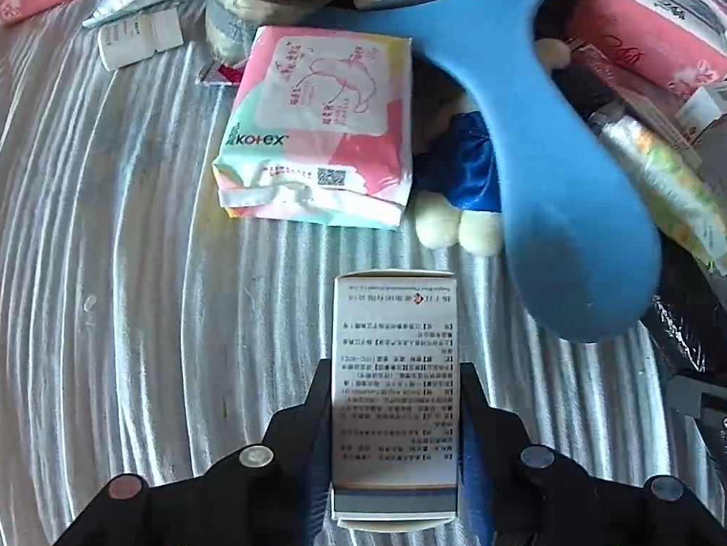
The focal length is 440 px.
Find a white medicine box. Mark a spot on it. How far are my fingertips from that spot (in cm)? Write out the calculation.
Where the fingertips would meet: at (389, 374), depth ~ 13.1 cm
White medicine box: at (395, 393), depth ~ 10.2 cm
Forward = object depth - fingertip depth = 10.2 - 13.1 = -2.9 cm
Right of the fingertips ~ 0.2 cm
Down from the fingertips ~ -0.3 cm
Total distance = sqrt(forward**2 + right**2 + down**2) = sqrt((-2.9)**2 + 0.2**2 + (-0.3)**2) = 2.9 cm
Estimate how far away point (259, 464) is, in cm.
7.5
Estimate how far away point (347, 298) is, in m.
0.109
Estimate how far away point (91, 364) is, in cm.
13.1
